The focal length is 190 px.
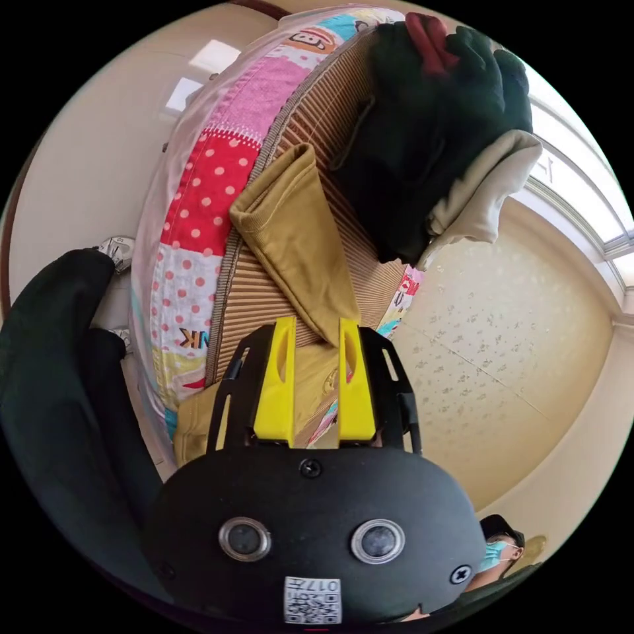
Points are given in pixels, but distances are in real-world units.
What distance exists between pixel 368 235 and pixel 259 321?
347mm

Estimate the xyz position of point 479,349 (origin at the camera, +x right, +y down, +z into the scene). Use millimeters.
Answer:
(1296, 212, 1172)

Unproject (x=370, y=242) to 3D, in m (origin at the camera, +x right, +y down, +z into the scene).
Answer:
(0.135, -0.216, 0.461)

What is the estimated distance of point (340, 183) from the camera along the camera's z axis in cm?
27.4

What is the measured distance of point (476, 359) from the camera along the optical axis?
119.2 cm

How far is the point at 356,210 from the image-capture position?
0.34m

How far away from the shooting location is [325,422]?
1.24 meters

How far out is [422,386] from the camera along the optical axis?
148.0 cm

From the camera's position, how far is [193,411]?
9.73 inches

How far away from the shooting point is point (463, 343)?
1.25 metres

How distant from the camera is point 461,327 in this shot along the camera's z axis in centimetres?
123.9

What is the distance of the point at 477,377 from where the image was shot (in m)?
1.20

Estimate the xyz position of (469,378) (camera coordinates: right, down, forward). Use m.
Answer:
(1.271, 0.469, 1.237)
